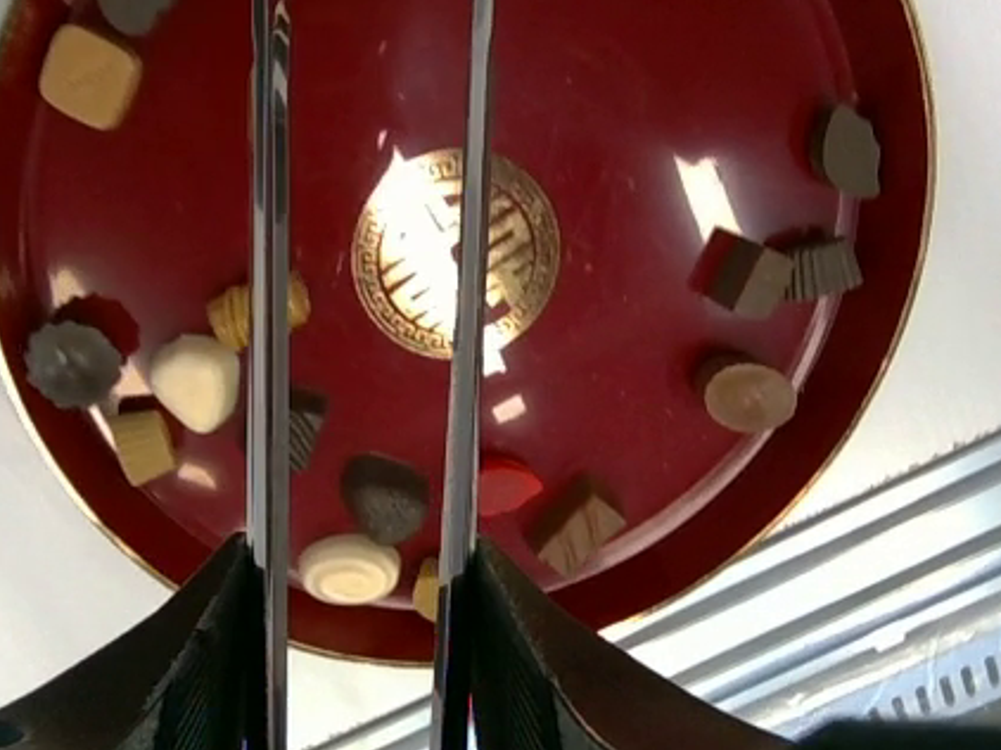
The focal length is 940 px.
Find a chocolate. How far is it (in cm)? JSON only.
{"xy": [385, 494], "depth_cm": 33.2}
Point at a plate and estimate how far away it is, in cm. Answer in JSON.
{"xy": [658, 103], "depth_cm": 29.8}
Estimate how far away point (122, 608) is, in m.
0.36
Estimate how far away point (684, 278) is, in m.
0.32
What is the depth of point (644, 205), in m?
0.31
